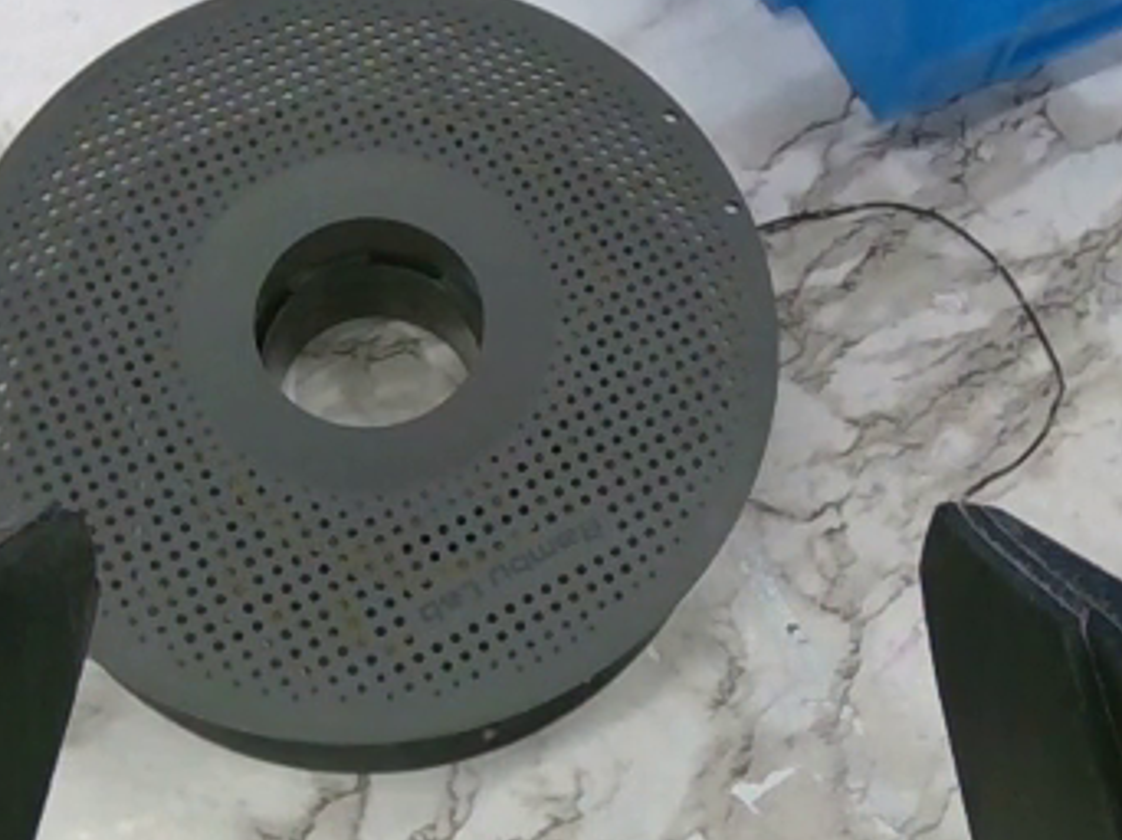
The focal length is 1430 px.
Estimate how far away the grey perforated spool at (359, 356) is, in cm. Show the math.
Actual size: about 19.8 cm
Opposite edges: (78, 75), (644, 641)
Size in pixels = sqrt((644 - 78)^2 + (641 - 75)^2) = 800 px
Distance = focal length * actual size / size in pixels = 1430 * 19.8 / 800 = 35.4 cm
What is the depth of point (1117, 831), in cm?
9.9
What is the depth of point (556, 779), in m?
0.37
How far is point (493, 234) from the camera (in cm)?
35.4
